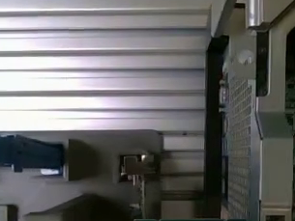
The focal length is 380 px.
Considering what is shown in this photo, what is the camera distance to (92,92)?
0.375 meters

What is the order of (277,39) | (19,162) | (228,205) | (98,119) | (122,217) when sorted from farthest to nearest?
1. (98,119)
2. (122,217)
3. (228,205)
4. (19,162)
5. (277,39)

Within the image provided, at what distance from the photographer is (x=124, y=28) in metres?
0.381

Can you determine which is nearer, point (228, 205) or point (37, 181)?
point (228, 205)

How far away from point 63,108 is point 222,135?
0.507ft

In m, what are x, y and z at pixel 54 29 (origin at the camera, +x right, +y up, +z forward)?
(-0.090, 0.078, 0.385)

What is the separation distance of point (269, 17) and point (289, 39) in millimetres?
163

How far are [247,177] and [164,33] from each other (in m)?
0.194

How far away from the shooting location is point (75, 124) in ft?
1.224

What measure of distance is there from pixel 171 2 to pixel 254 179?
0.228m

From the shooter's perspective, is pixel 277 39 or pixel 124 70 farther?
pixel 124 70

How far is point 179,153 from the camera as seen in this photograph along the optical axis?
36.3 centimetres

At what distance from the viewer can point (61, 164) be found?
0.329 meters

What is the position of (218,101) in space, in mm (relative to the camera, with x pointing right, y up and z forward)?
(64, 8, 344)

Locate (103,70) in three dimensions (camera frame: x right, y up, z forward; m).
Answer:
(-0.042, 0.038, 0.377)

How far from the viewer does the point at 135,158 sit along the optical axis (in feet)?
0.788

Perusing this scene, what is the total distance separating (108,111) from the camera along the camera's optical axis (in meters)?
0.372

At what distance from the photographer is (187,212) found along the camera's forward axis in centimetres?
35.6

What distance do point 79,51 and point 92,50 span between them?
0.040 ft

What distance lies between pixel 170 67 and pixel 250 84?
15.7 cm

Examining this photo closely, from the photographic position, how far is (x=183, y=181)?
360mm

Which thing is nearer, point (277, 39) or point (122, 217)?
point (277, 39)

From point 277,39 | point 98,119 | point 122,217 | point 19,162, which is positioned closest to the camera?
point 277,39
